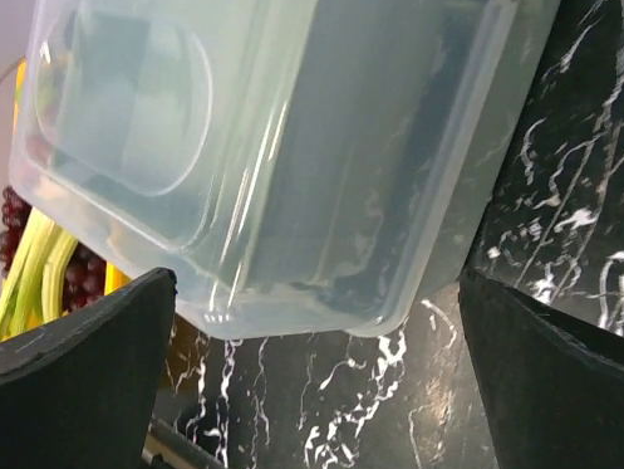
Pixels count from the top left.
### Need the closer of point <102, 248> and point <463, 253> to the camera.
Point <102, 248>.

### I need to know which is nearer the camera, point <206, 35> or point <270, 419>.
Point <206, 35>.

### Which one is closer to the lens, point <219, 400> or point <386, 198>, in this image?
Point <386, 198>.

